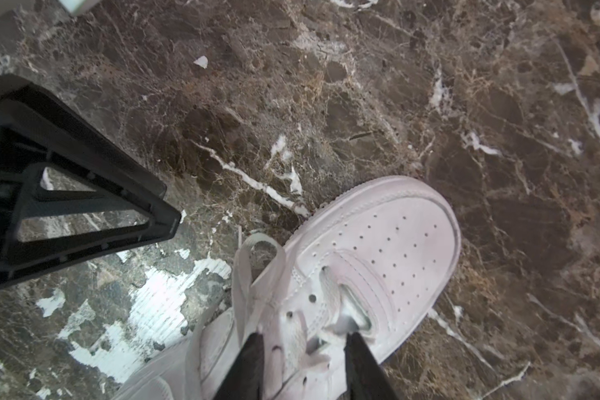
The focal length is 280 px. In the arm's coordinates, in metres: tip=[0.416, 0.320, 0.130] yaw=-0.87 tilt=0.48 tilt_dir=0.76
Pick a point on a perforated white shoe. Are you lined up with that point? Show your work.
Perforated white shoe: at (361, 269)
Where the gripper would land: (305, 282)
Error right in the image ~ 0.035 m
Error up in the image ~ 0.006 m
Image right, in the arm's axes = (cos(yaw), sin(yaw)) = (cos(-0.87), sin(-0.87)) = (0.645, -0.764)
Image up, in the arm's axes = (-sin(yaw), cos(yaw)) = (0.764, 0.645)
Move = error right * image right + error up * image up = 0.035 * (0.645, -0.764) + 0.006 * (0.764, 0.645) = (0.027, -0.023) m
Target = tip + move = (0.416, 0.320) + (0.027, -0.023) = (0.443, 0.297) m
Length of the move = sqrt(0.027**2 + (-0.023)**2) = 0.035 m
Lined up (within 0.02 m)? 0.035 >= 0.02, so no
